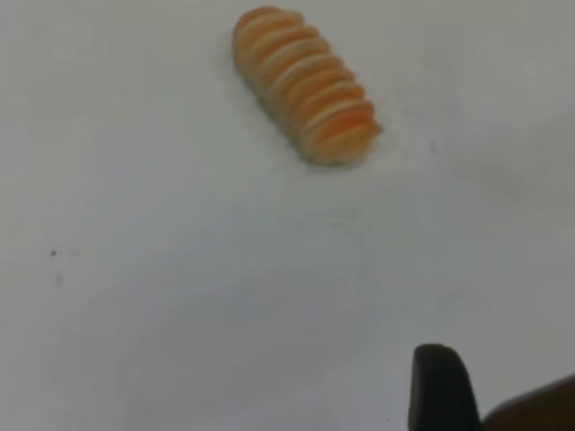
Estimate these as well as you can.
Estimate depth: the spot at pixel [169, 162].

about 517mm

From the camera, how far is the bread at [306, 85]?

about 489mm

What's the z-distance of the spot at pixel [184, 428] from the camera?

about 421mm

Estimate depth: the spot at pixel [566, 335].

about 430mm

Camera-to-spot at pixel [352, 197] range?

about 490mm

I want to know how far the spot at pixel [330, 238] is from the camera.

about 476mm

